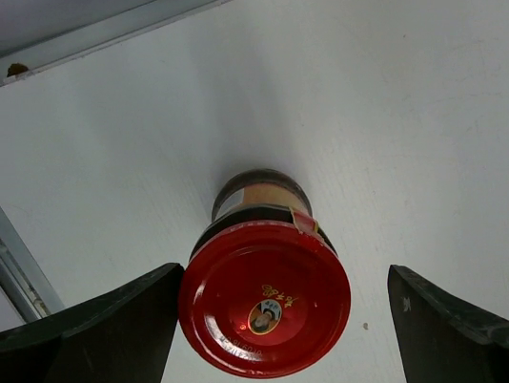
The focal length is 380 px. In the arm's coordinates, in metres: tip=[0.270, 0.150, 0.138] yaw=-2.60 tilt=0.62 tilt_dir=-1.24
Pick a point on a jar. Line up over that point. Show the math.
Jar: at (264, 298)
Spot straight below the gripper: (284, 272)
Offset right in the image ≈ -0.009 m
Offset up in the image ≈ -0.006 m
Image right, in the arm's axes = (cos(yaw), sin(yaw)) = (cos(-2.60), sin(-2.60)) = (-0.857, -0.516)
Image up, in the arm's axes = (-sin(yaw), cos(yaw)) = (0.516, -0.857)
Move = offset right * image right + offset up * image up = -0.009 * (-0.857, -0.516) + (-0.006) * (0.516, -0.857) = (0.005, 0.010) m
Target = tip + move = (0.270, 0.150) + (0.005, 0.010) = (0.275, 0.160) m
Distance to move = sqrt(0.005^2 + 0.010^2) = 0.011 m
Already lined up (within 0.02 m)? 0.011 < 0.02, so yes
